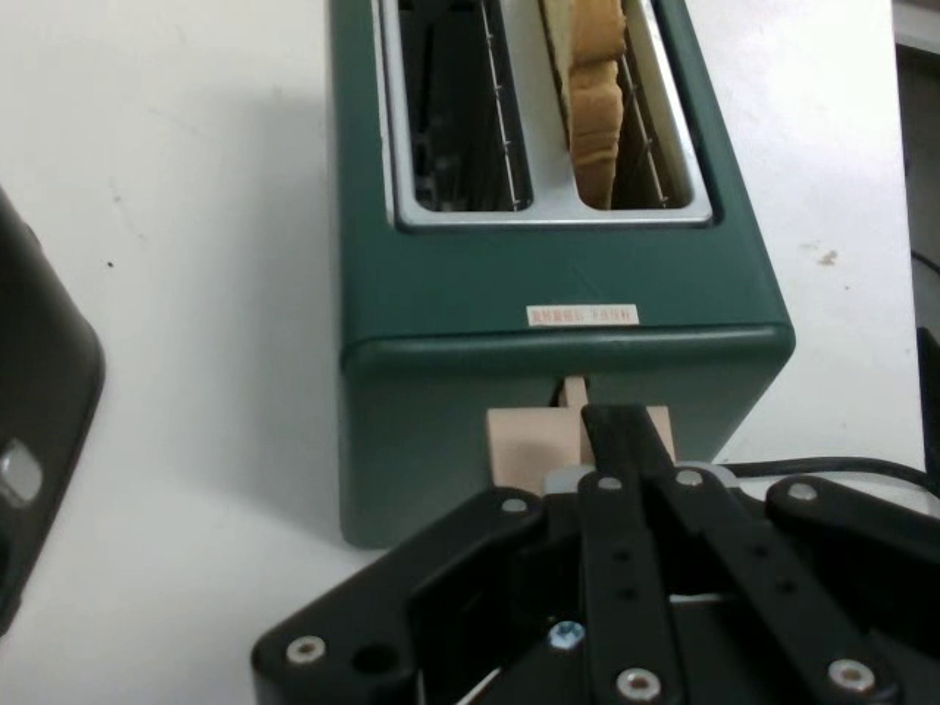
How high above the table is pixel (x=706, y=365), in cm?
It's 15.0cm up.
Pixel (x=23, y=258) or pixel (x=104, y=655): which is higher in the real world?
It's pixel (x=23, y=258).
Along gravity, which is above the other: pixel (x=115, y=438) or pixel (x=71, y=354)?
Pixel (x=71, y=354) is higher.
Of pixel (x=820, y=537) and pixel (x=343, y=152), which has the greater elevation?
Pixel (x=820, y=537) is higher.
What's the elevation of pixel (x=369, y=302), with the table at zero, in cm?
It's 15.8cm up.
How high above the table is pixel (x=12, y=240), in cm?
It's 9.7cm up.
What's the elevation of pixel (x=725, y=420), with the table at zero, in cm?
Its height is 11.5cm.
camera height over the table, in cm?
It's 35.2cm up.
